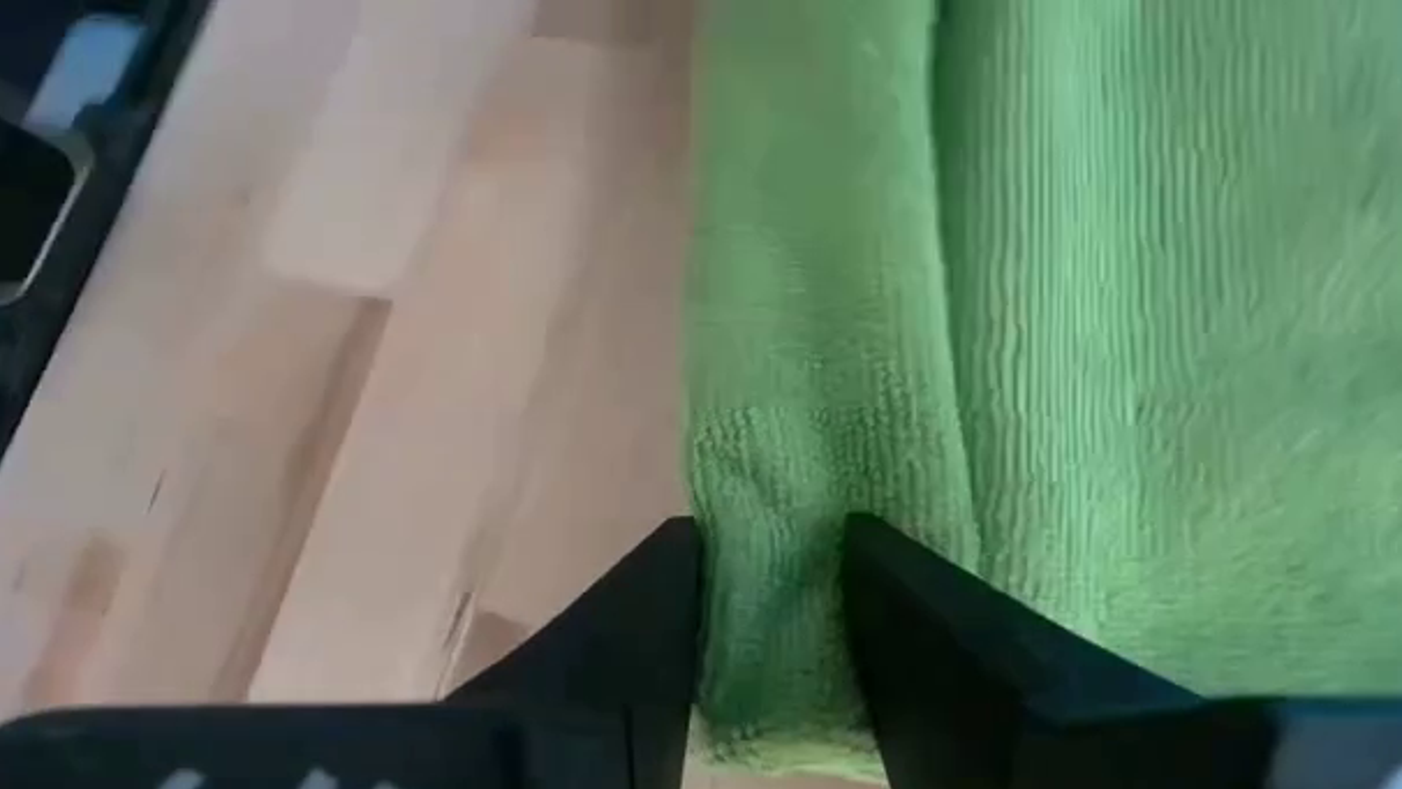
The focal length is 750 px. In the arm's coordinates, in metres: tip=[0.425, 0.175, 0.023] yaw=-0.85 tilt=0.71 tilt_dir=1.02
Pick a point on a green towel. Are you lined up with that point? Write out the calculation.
Green towel: pixel (1060, 313)
Where the gripper would land, going straight down: (769, 546)
Offset right in the image ≈ 0.045 m
Offset up in the image ≈ 0.035 m
Image right, in the arm's axes = (cos(yaw), sin(yaw)) = (cos(-0.85), sin(-0.85)) = (0.660, -0.751)
Image up, in the arm's axes = (-sin(yaw), cos(yaw)) = (0.751, 0.660)
Move = offset right · image right + offset up · image up = 0.045 · (0.660, -0.751) + 0.035 · (0.751, 0.660) = (0.056, -0.011) m
Target = tip + move = (0.425, 0.175) + (0.056, -0.011) = (0.481, 0.164) m
Distance to move = √(0.056² + (-0.011)²) = 0.057 m
Lined up (within 0.02 m)? 0.057 ≥ 0.02, so no
